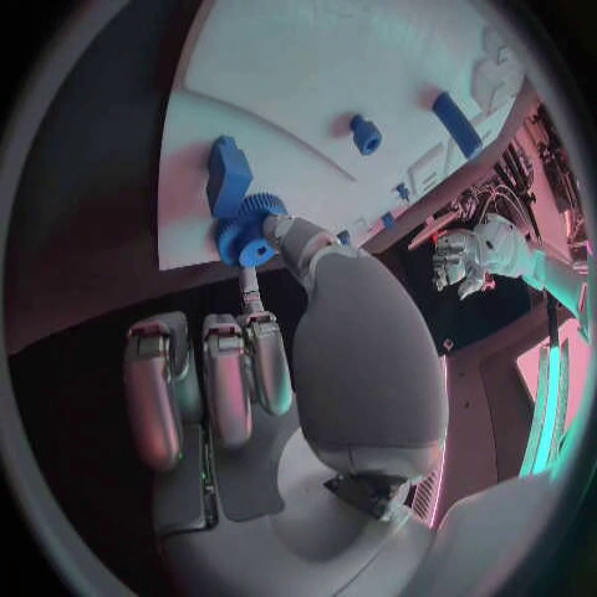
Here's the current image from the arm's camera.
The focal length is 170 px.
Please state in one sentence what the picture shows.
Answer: The picture shows a wide-angle view of a robotic hand holding a blue gear beside a pale surface with other blue parts on it, while another robotic hand is visible in the background.
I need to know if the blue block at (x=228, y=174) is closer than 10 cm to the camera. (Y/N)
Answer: Y
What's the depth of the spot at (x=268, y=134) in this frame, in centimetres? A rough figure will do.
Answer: 7 cm
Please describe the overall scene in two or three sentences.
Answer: A grey and silver robotic hand grips a blue gear between its thumb and a finger at the edge of a pale work surface. Several other blue parts rest on the surface, including a block-like piece and a long bar. A second robotic hand is visible on the right, near a brightly lit strip, and the view is framed by a dark circular border.
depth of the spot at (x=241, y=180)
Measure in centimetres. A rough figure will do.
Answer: 6 cm
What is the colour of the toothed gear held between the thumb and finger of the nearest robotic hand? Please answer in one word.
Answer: Blue
